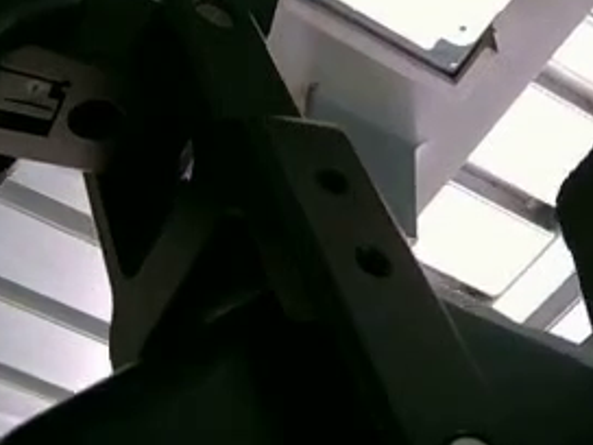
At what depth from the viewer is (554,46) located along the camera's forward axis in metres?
0.214

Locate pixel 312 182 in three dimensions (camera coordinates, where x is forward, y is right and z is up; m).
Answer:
(0.086, 0.002, 0.004)

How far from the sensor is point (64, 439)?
65 mm

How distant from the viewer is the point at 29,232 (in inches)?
11.07

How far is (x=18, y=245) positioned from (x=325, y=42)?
0.126 metres

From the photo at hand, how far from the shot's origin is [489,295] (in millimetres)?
283

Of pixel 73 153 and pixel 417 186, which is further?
pixel 417 186

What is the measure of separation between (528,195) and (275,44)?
3.59 inches

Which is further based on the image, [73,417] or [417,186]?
[417,186]

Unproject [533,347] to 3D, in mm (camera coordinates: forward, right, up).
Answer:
(88, 24, -13)

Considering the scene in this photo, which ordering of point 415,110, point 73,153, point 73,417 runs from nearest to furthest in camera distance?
point 73,417 → point 73,153 → point 415,110

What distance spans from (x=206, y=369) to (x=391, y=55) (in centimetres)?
14.5

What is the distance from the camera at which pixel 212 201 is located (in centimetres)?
9.4

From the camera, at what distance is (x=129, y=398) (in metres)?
0.069

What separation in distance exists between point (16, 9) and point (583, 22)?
0.538 ft

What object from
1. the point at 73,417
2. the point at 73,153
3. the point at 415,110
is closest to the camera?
the point at 73,417

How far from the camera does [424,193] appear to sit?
0.248 meters

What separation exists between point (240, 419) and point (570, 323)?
0.763ft

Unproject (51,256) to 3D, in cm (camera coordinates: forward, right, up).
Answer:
(28.7, -7.7, -1.0)

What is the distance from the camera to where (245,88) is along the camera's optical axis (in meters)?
0.099

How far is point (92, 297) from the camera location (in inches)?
11.72

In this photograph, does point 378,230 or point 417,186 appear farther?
point 417,186

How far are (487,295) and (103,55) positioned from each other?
0.205 m
